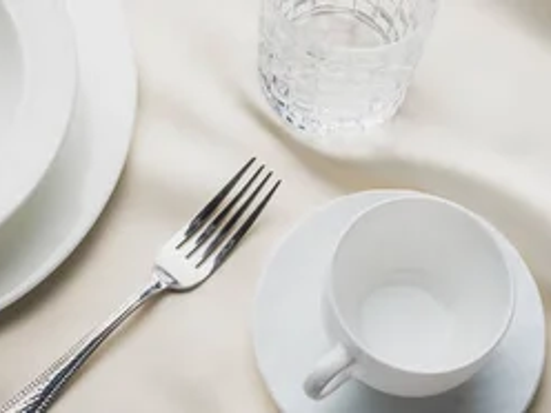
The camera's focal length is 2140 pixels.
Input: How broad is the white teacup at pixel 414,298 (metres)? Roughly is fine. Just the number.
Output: 0.08
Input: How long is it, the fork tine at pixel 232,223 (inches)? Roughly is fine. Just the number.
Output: 2
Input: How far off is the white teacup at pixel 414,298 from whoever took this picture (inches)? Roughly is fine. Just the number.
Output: 38
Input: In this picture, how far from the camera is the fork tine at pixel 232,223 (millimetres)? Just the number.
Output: 997
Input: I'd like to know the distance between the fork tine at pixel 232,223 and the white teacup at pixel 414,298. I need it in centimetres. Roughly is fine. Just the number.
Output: 9
